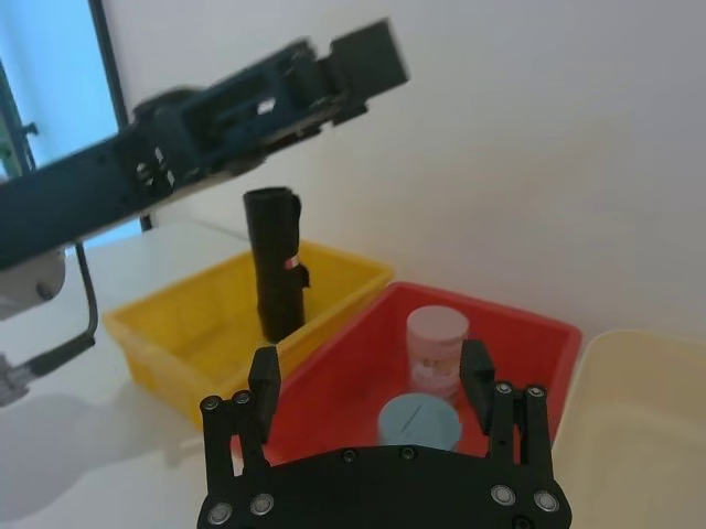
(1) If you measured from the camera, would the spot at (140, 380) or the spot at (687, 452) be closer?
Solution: The spot at (687, 452).
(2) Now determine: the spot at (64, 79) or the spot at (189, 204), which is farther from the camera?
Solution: The spot at (64, 79).
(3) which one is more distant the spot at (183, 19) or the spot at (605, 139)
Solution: The spot at (183, 19).
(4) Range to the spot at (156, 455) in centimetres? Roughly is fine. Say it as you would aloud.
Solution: Thirty-four centimetres.
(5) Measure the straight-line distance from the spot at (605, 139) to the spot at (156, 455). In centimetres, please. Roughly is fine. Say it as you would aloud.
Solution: Forty-five centimetres.
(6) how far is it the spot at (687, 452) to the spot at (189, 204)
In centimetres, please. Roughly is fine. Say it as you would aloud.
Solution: Seventy-seven centimetres.
